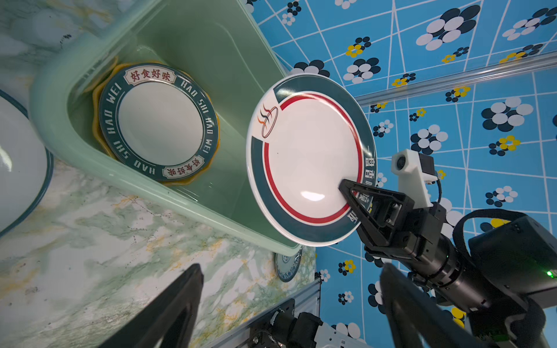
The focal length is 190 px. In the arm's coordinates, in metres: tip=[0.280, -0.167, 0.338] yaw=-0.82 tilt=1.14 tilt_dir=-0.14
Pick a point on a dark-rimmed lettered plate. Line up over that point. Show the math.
Dark-rimmed lettered plate: at (159, 123)
Going straight down, the gripper lands at: (80, 223)
Error right in the picture ≈ 0.073 m
Error up in the picture ≈ 0.146 m
Picture right, in the arm's axes = (cos(yaw), sin(yaw)) = (cos(-0.82), sin(-0.82)) = (0.682, -0.731)
Picture up, in the arm's axes = (-sin(yaw), cos(yaw)) = (0.731, 0.682)
Move = error right × picture right + error up × picture up = 0.073 × (0.682, -0.731) + 0.146 × (0.731, 0.682) = (0.157, 0.046) m
New position = tip + move = (0.280, -0.167) + (0.157, 0.046) = (0.437, -0.121) m
Distance to move = √(0.157² + 0.046²) = 0.164 m
Lined up already (within 0.02 m)? 0.164 ≥ 0.02, so no
